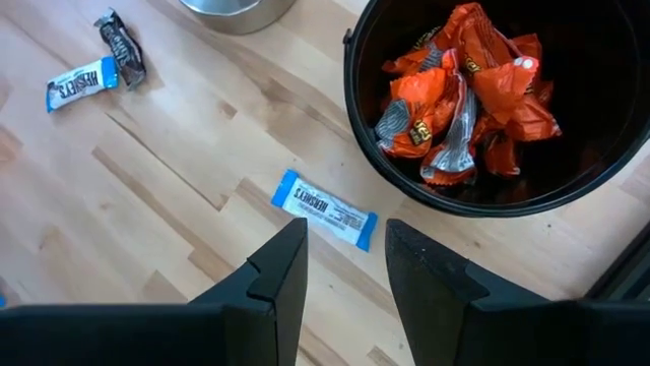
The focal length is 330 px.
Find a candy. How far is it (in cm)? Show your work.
Location: (88, 79)
Edge pixels: (74, 69), (84, 96)
Size in the image = sqrt((84 - 74)**2 + (96 - 69)**2) = 29 px
Real size ~ 2.8 cm
Distance = focal length * real size / size in the image = 330 * 2.8 / 29 = 31.9 cm
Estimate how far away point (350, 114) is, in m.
0.178
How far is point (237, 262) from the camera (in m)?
0.309
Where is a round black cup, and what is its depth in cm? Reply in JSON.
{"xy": [592, 34], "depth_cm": 18.2}
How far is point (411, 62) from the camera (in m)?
0.208
